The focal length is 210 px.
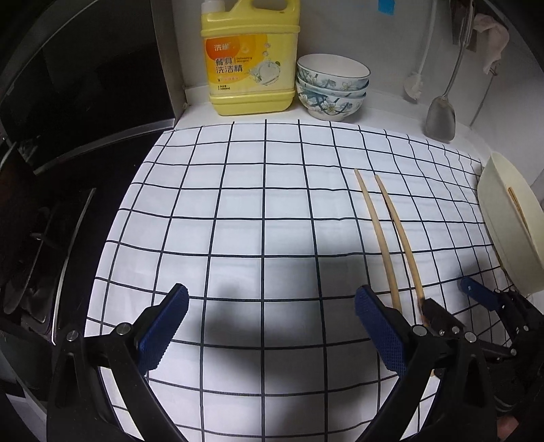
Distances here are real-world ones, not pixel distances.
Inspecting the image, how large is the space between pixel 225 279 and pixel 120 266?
0.101 metres

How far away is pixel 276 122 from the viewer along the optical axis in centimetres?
26.9

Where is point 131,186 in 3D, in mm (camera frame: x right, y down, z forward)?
(-162, -47, 197)

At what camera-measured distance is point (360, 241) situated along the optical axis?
187 millimetres

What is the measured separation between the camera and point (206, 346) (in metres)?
0.136

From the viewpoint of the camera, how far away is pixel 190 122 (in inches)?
11.88

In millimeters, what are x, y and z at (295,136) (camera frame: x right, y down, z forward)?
(32, -120, 259)

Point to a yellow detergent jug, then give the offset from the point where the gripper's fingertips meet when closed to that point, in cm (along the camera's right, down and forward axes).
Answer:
[250, 58], offset (-3.0, -26.9, 8.8)

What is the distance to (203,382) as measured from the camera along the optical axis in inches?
4.69

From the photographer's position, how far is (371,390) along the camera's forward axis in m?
0.113

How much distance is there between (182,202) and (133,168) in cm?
12.9

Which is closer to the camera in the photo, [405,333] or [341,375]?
[405,333]

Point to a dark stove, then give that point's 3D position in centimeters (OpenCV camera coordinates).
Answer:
[113, 164], at (-25.7, -10.1, 25.5)

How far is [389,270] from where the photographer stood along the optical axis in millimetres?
170

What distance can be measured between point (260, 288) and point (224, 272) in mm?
33

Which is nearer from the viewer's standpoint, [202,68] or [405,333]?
[405,333]

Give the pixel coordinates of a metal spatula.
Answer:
(442, 116)

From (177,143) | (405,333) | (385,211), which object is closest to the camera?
(405,333)

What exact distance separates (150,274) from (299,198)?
16.2 cm

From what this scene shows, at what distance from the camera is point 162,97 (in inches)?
10.21
